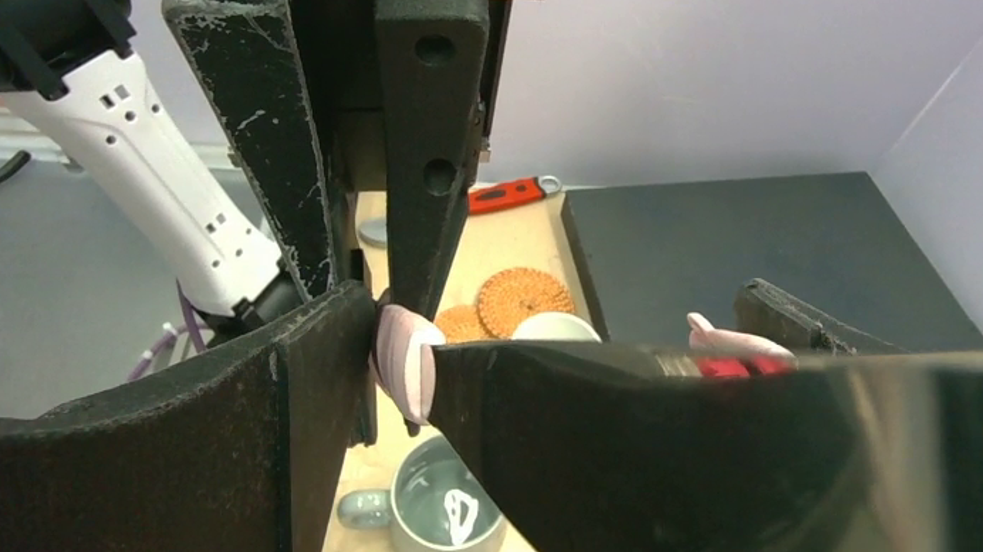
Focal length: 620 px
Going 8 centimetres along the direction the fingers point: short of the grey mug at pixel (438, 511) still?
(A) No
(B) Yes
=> A
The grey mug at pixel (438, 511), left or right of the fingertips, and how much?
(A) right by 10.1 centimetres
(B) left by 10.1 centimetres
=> B
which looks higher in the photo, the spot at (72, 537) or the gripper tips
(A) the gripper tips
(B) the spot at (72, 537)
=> A
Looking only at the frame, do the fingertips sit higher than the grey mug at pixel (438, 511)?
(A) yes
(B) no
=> A
